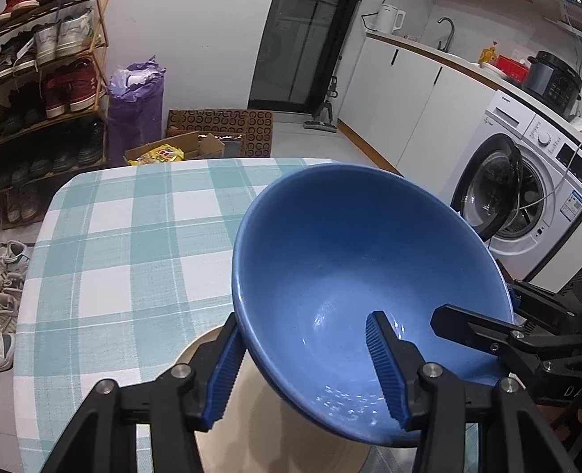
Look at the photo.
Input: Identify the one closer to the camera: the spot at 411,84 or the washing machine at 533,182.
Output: the washing machine at 533,182
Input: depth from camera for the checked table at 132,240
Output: 35.5 cm
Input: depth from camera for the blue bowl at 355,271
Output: 20.1 cm
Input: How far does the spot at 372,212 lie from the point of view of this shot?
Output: 19.6 cm
